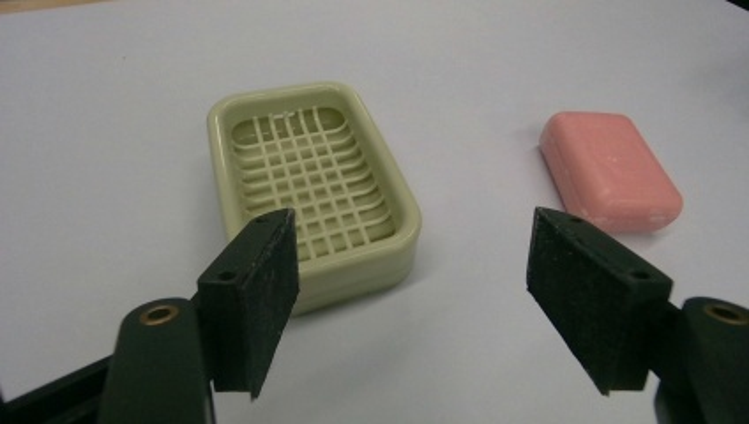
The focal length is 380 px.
Tell me if the soap bar @ <615, 186> would slide into a 3 cm opening without touching the sides.
A) Yes
B) No
Answer:
B
How far back from the lens is the soap dish @ <301, 152>?
A) 21.3 cm
B) 51.0 cm
C) 13.8 cm
D) 33.0 cm
Answer:
A
Tell me the distance from the viewpoint to the soap bar @ <615, 186>.
A) 91.0 cm
B) 42.8 cm
C) 20.1 cm
D) 193.6 cm
Answer:
C
